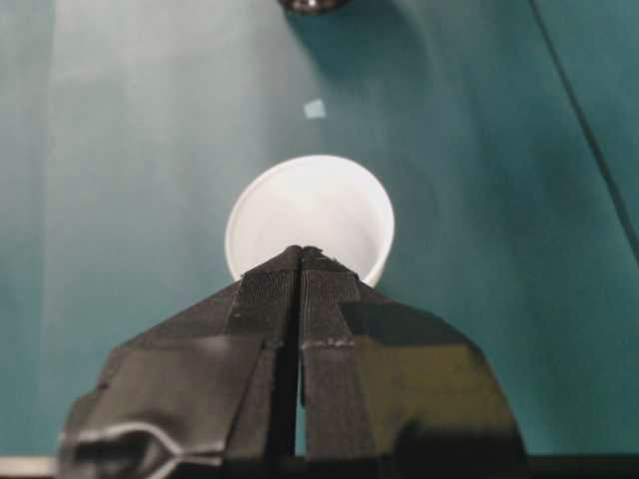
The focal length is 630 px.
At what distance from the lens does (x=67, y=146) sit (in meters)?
0.417

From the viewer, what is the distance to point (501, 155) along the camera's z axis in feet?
1.176

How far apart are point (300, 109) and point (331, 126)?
2.6 cm

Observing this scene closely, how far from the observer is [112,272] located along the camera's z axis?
37.0 centimetres

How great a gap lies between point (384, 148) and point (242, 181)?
8.8 centimetres

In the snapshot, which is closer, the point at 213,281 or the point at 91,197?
the point at 213,281

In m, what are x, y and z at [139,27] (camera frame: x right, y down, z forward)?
(-0.141, -0.177, 0.454)

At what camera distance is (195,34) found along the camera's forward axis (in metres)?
0.441

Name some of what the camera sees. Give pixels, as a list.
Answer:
- paper cup (309, 215)

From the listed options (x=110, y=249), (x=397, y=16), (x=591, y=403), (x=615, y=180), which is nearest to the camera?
(x=591, y=403)

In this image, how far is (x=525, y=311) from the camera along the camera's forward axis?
318mm

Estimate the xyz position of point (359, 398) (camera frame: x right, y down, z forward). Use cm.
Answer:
(0.3, 1.3, 6.2)

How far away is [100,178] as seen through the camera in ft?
1.316

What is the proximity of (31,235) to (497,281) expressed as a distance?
0.936 ft

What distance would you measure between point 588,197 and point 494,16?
0.143 meters

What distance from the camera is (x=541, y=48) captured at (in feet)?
1.261

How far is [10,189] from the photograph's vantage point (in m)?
0.410
